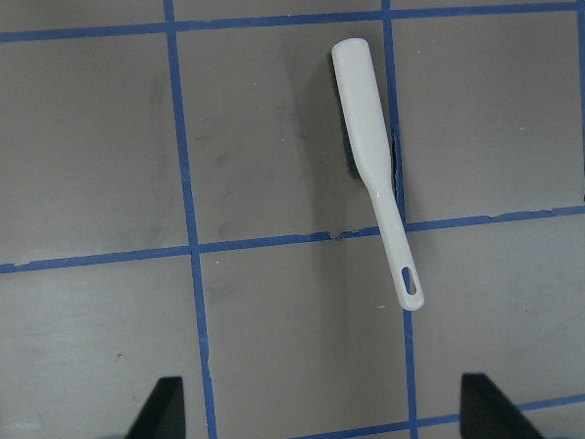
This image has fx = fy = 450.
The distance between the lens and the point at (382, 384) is 0.540 m.
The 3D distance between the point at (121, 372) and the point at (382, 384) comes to 0.300 m.
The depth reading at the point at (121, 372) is 0.503 m.
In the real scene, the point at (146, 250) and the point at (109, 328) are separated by 0.096 m, point to point.
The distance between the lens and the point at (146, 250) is 0.494 m.
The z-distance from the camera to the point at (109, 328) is 0.497 m.
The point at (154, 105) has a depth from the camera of 0.481 m.
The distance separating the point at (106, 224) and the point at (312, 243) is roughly 0.226 m.
